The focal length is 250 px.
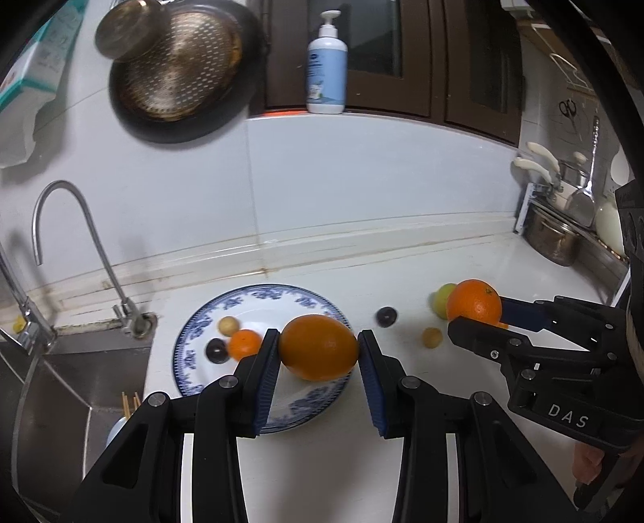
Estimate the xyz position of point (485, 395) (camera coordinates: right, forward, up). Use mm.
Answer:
(57, 63, -42)

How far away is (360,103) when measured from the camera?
1.225 ft

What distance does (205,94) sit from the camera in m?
0.219

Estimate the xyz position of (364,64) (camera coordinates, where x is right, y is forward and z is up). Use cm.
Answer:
(8.5, 33.5, 39.0)

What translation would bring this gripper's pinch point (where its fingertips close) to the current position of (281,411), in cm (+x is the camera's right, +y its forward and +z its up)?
(-3.6, 8.3, -10.0)

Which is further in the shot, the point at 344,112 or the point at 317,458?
the point at 344,112

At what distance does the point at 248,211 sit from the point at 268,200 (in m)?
0.035

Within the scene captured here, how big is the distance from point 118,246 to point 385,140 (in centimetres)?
48.8

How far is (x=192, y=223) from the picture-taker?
34.8cm

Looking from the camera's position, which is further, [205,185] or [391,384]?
[205,185]

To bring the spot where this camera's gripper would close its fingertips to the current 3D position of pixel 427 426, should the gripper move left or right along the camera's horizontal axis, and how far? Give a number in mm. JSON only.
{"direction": "right", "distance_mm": 31}

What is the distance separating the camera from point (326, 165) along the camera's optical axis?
36.3 cm

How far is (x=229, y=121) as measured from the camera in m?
0.281

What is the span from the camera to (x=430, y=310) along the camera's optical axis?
0.339 m

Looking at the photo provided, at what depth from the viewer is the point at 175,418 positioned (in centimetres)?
6.2

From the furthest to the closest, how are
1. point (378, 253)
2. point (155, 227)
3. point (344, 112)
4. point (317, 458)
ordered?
point (378, 253)
point (344, 112)
point (155, 227)
point (317, 458)

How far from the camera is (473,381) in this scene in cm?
23.6

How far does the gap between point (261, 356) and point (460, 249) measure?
1.720 feet

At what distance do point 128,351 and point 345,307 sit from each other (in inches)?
13.56

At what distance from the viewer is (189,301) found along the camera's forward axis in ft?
1.174

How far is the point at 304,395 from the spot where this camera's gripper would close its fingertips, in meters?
0.135

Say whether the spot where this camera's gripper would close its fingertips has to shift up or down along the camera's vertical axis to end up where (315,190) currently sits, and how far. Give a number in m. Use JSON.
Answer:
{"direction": "up", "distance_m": 0.166}

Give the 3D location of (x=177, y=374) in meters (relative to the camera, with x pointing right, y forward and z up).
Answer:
(-0.162, 0.233, -0.116)

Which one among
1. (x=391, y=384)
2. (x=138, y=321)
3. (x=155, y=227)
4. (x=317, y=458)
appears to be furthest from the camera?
(x=155, y=227)

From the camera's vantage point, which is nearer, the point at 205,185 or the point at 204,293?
the point at 205,185

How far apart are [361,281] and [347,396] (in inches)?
7.99

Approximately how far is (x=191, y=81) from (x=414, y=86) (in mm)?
413
